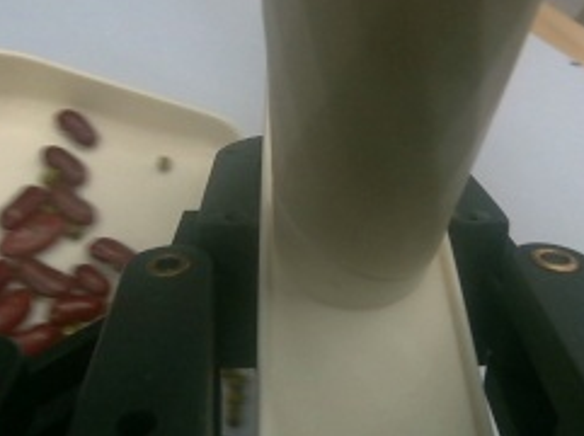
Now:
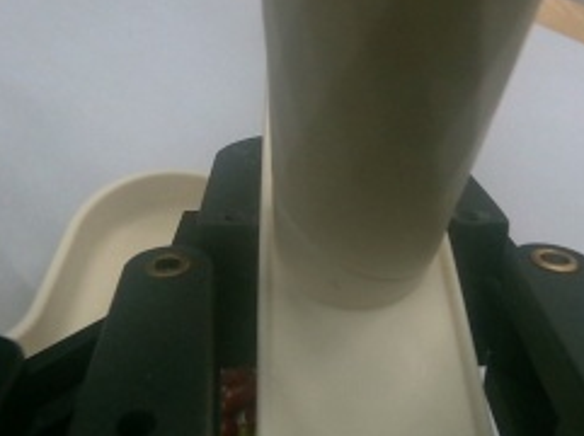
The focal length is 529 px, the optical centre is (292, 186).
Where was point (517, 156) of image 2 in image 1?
hidden
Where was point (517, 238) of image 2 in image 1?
hidden
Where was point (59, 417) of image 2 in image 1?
on the gripper
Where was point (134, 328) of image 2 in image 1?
on the gripper
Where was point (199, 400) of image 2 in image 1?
on the gripper
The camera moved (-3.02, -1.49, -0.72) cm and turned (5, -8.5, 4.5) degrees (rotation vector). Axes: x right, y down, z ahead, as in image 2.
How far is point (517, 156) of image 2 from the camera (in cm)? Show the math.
In image 1: hidden, so can't triangulate
Estimated depth ≈ 24.4 cm
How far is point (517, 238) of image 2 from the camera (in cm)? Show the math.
In image 1: hidden, so can't triangulate
Estimated depth ≈ 20.8 cm
